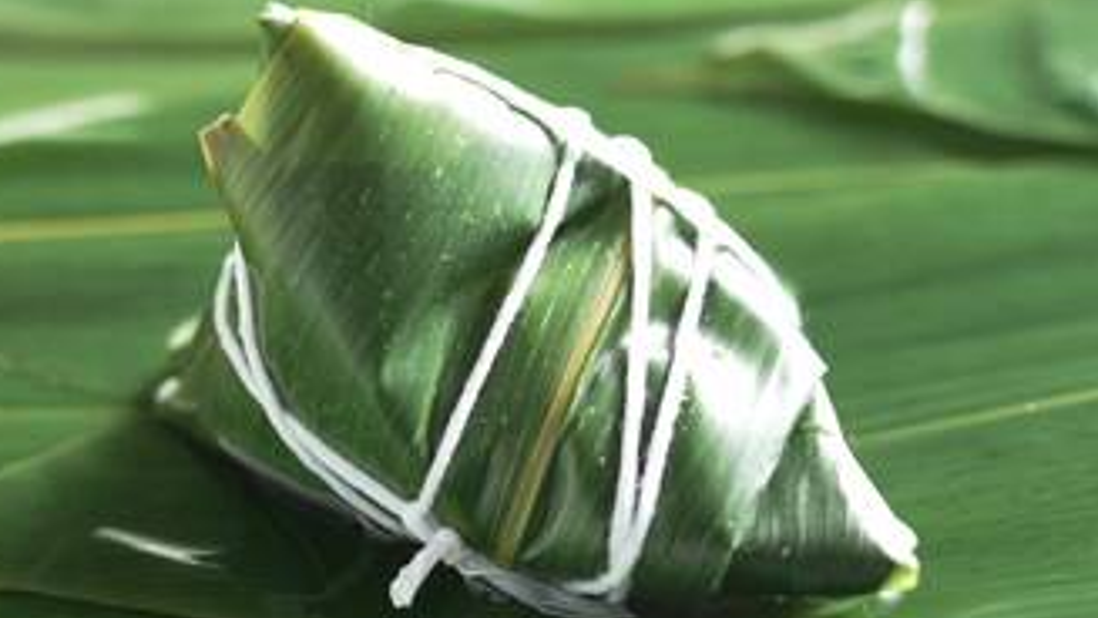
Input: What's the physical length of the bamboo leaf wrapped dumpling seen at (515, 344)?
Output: 9.5 cm.
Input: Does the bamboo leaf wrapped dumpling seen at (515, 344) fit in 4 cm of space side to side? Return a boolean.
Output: False
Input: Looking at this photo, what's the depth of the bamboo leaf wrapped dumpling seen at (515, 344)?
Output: 39.0 cm.
